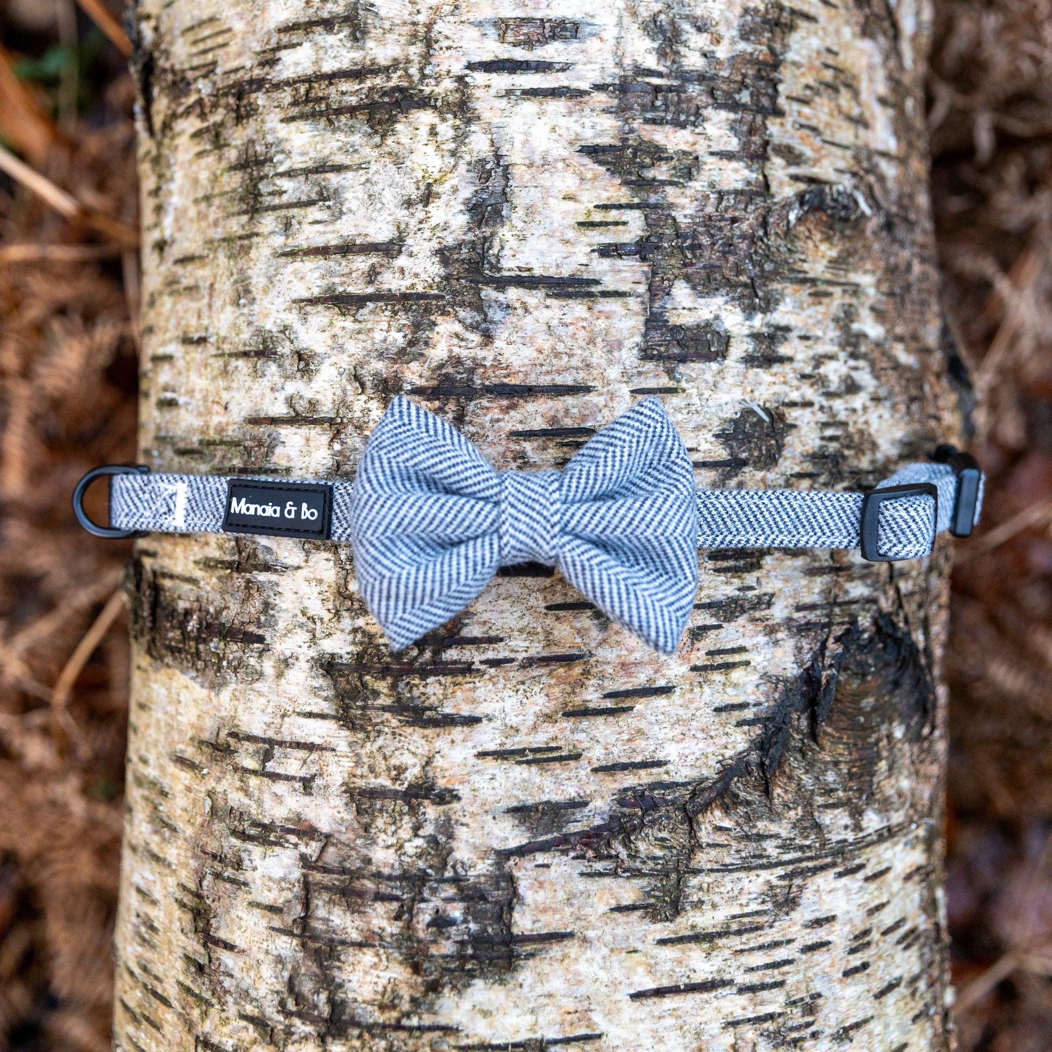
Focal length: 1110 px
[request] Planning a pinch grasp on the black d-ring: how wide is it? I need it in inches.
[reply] 0.9 inches
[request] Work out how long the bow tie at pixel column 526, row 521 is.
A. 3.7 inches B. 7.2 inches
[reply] A
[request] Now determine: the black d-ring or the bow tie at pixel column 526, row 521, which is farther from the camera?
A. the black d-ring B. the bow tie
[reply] A
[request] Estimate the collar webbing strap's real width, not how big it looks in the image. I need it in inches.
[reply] 0.6 inches
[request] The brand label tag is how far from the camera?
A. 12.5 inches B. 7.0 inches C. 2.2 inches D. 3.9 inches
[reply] A
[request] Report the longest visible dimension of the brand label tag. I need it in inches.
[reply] 1.2 inches
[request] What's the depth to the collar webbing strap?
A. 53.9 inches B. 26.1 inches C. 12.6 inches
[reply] C
